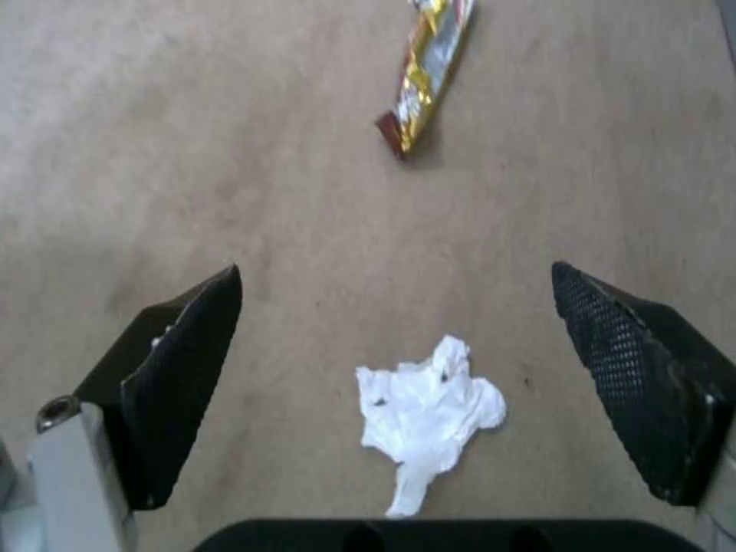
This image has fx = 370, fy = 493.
I want to know how far the white tissue located at (425, 410) is from the camera. Say it as you would aloud.
=> twenty-six centimetres
I want to know how far the gold wrapper located at (425, 73) is from the camera. Say it as you would aloud.
=> thirty-six centimetres
I want to know how far the spot at pixel (620, 93) is from the camera. Say it as you would aloud.
=> thirty-six centimetres
I want to know how far the spot at pixel (491, 67) is from the camera. Say it as you would aloud.
=> thirty-nine centimetres
I want to know how far the spot at pixel (68, 251) is from the camera. Say it as you would aloud.
=> thirty-five centimetres
I want to know how far the spot at pixel (701, 419) is from the camera. Say it as you would aloud.
=> seven centimetres
Is the spot at pixel (465, 426) or the spot at pixel (689, 448) the nearer one?
=> the spot at pixel (689, 448)
What depth would a depth sensor at the camera report for the spot at pixel (90, 152)? Say it as you would aloud.
=> forty centimetres
